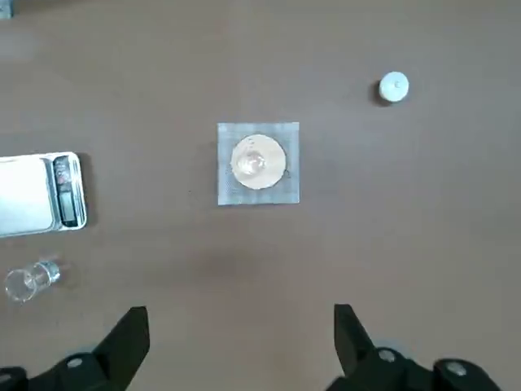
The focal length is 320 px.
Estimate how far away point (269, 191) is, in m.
0.49
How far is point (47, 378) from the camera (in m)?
0.10
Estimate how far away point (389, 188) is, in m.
0.61
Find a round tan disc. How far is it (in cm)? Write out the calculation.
Pixel: (257, 162)
Endpoints: (238, 142), (277, 181)
Size in pixels = √((277 − 238)² + (181 − 142)²) = 55 px
True size ≈ 8.4 cm
Distance = focal length × true size / size in pixels = 320 × 8.4 / 55 = 48.9 cm
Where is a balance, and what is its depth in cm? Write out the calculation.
Pixel: (42, 197)
Endpoints: (36, 154), (44, 231)
Size in pixels = √((44 − 36)² + (231 − 154)²) = 77 px
True size ≈ 14.8 cm
Distance = focal length × true size / size in pixels = 320 × 14.8 / 77 = 61.5 cm
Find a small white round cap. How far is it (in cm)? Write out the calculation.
Pixel: (393, 83)
Endpoints: (379, 87), (409, 87)
Size in pixels = 409 − 379 = 30 px
True size ≈ 5.2 cm
Distance = focal length × true size / size in pixels = 320 × 5.2 / 30 = 55.5 cm
